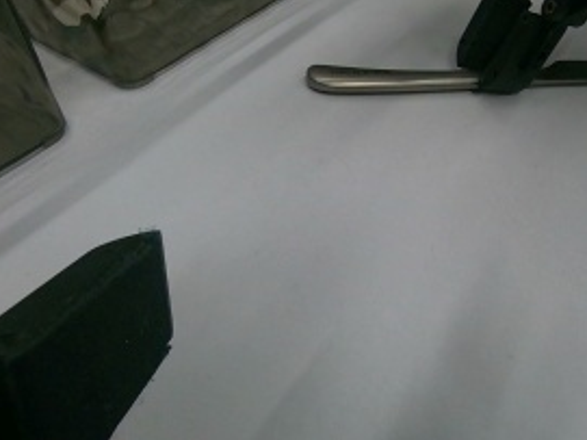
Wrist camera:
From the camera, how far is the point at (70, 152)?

It's roughly 198 mm from the lens.

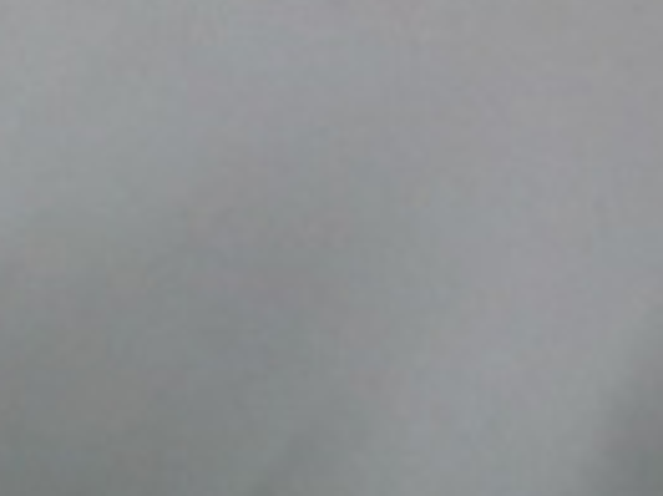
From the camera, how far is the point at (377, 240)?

It's roughly 165 mm from the lens.

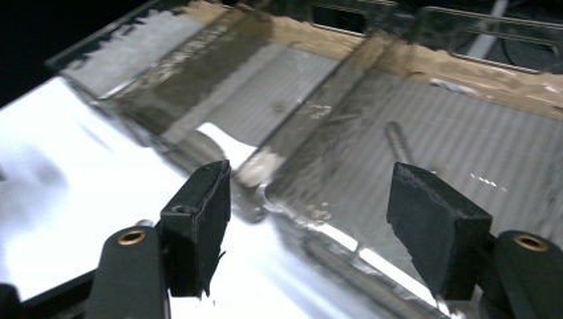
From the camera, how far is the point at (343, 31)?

It's roughly 358 mm from the lens.

